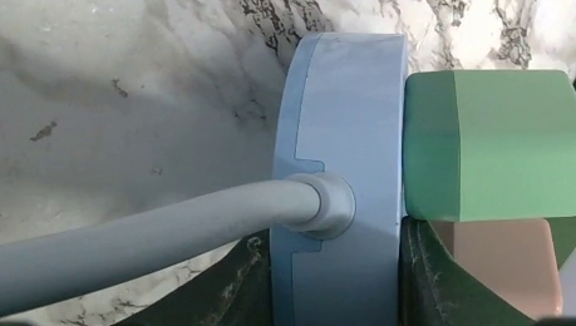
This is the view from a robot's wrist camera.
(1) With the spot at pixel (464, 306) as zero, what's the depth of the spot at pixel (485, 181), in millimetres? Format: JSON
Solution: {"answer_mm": 43}
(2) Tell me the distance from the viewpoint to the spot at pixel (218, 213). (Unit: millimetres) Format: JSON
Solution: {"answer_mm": 94}
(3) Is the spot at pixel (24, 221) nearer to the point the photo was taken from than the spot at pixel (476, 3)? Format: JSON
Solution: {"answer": true}
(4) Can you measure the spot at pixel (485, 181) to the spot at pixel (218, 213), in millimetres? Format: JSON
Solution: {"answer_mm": 66}
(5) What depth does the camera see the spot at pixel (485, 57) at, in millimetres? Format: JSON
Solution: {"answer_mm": 286}
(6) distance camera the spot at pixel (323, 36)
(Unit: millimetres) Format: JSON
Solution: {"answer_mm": 143}
